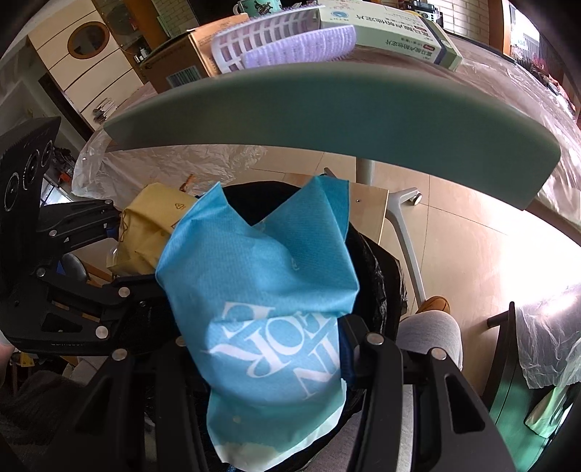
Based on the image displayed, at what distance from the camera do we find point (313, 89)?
0.064 m

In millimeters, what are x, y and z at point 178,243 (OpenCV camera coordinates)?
(-38, -1, 78)

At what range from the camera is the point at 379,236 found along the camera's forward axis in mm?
398

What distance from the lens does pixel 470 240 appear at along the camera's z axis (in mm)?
732

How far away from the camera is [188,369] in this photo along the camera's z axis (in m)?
0.065

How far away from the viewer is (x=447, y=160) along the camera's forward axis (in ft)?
0.199

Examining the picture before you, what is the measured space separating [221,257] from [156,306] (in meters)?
0.069

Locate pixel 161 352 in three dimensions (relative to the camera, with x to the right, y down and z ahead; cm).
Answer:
(-4.3, 3.9, 6.7)

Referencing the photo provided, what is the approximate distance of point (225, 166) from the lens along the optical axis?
0.567 metres

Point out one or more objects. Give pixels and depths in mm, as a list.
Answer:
- crumpled blue printed bag (261, 291): 66 mm

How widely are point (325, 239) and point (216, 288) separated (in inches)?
1.69

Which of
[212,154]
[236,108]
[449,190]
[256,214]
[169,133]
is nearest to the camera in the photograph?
[236,108]

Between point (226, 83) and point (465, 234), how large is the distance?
3.582ft

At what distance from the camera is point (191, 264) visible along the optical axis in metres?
0.071

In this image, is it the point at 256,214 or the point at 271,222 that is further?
the point at 256,214

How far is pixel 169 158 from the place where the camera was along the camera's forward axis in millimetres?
442

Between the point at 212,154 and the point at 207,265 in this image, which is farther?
the point at 212,154

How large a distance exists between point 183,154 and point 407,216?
0.888m
